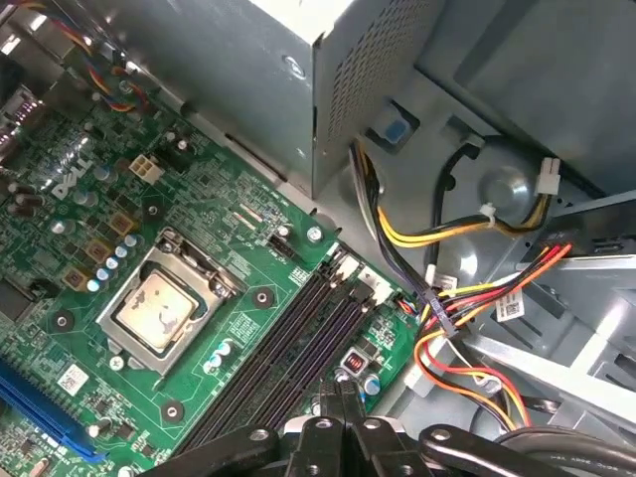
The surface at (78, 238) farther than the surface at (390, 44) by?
Approx. 3.4 inches.
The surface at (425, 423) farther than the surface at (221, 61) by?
Approx. 4.0 inches.
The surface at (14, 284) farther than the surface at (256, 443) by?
Approx. 4.4 inches.
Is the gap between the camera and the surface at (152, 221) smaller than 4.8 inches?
No.
